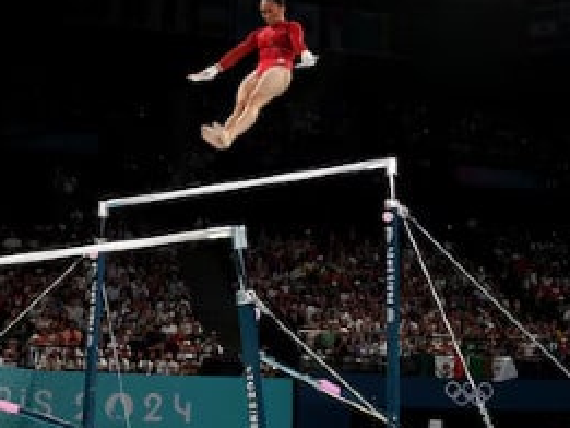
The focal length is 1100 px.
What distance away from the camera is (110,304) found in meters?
23.9

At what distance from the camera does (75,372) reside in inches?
855

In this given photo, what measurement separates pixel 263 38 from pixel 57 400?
45.8ft

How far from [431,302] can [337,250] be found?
3318mm

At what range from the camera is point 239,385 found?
22.9 metres

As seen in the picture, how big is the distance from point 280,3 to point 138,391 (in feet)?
47.1

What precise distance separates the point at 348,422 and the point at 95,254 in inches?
602

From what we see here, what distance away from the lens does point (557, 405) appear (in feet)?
81.2

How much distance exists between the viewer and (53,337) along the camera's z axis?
22364 mm

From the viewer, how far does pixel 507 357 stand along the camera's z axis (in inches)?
964

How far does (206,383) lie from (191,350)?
3.04 ft

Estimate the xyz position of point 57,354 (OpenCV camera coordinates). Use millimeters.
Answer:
(-4324, 2689, 21839)

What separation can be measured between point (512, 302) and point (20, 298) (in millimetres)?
12575

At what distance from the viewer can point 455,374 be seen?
956 inches

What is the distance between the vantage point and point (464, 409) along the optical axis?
24997mm

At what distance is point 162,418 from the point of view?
22124 mm

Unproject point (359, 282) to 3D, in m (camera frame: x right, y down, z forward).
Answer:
(1.86, 1.71, 27.40)

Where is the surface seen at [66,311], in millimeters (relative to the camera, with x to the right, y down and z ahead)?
(-4495, 2000, 23536)
